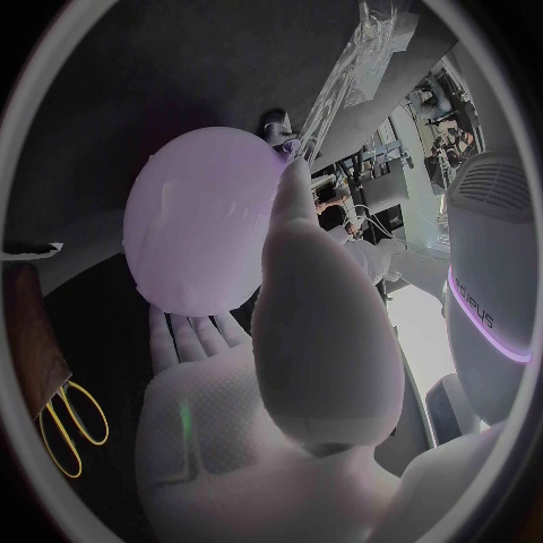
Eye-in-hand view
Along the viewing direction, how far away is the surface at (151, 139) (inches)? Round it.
4
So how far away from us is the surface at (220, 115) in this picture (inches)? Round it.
5
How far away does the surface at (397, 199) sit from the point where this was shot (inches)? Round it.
41
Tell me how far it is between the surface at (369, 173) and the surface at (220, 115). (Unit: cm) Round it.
151
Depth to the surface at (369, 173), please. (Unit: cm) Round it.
111
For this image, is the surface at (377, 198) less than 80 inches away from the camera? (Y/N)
Y
